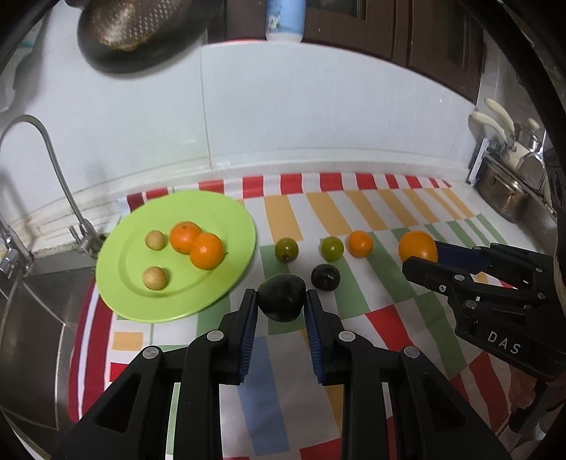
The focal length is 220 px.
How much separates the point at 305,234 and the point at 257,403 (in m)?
0.207

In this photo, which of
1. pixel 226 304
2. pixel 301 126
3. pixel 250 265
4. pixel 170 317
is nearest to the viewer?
pixel 170 317

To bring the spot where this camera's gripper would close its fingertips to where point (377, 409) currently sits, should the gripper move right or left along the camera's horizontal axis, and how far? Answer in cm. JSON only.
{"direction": "right", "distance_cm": 2.7}

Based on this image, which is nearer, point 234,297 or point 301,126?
point 234,297

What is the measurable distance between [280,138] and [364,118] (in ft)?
0.525

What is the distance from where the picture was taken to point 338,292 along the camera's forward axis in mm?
219

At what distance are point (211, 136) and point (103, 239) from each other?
9.91 inches

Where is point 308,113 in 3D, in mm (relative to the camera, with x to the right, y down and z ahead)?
(45, -203, 305)

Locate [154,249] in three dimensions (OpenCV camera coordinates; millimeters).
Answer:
(-157, 12, 240)

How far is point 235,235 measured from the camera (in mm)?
259

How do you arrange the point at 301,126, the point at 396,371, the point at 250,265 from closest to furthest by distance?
the point at 396,371 → the point at 250,265 → the point at 301,126

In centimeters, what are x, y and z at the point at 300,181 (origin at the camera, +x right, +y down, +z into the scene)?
(3.3, -10.0, 36.0)

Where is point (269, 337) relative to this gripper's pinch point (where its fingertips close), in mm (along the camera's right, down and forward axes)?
(-10, 53, 52)

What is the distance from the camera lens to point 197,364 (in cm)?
6.0

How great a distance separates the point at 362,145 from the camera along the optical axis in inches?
14.36

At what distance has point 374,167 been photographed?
1.264 feet

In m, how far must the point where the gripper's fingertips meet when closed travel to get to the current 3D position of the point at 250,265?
0.117

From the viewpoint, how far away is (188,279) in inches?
8.62

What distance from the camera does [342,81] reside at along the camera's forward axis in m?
0.271

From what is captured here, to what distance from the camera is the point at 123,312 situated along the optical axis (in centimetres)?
16.7

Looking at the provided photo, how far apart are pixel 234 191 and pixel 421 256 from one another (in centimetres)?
28.7

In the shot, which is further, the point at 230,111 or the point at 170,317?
the point at 230,111

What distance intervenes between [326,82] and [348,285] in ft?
0.984

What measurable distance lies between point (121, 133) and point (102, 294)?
0.796 feet

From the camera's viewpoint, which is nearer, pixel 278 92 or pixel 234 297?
pixel 234 297

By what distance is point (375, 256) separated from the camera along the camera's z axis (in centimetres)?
25.6

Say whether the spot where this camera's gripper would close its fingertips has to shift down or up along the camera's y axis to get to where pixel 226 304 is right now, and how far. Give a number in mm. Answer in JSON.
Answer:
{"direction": "down", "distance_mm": 29}
